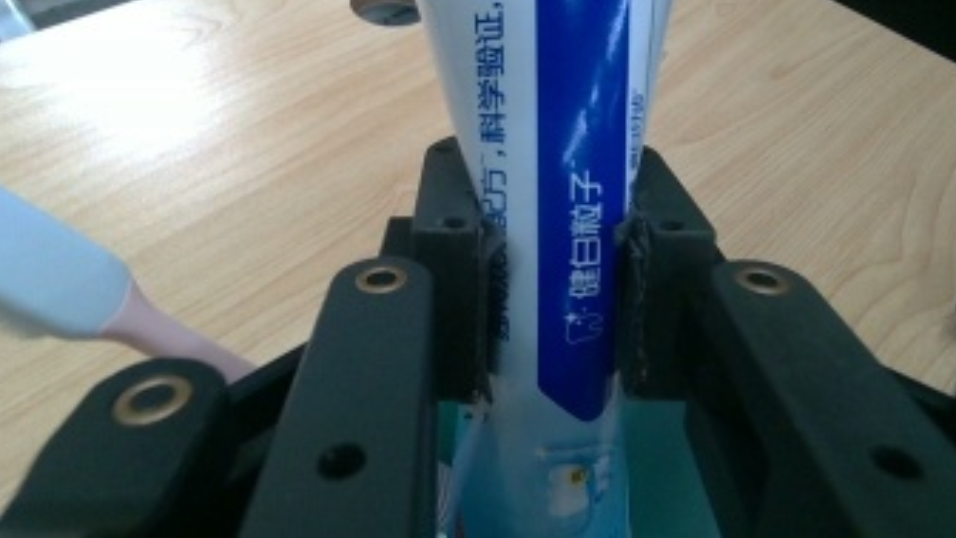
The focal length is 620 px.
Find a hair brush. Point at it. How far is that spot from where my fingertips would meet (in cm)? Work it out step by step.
Where the fingertips would meet: pixel (553, 207), depth ≈ 11.2 cm
Hair brush: pixel (21, 269), depth ≈ 7.4 cm
Ahead = object depth - fingertip depth = 7.4 - 11.2 = -3.8 cm
Right of the fingertips ≈ -6.7 cm
Down from the fingertips ≈ 0.7 cm
Straight-line distance = √(ahead² + right² + down²) = √((-3.8)² + (-6.7)² + 0.7²) = 7.7 cm
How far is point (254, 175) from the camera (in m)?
0.27
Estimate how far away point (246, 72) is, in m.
0.31
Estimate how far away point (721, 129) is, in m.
0.33
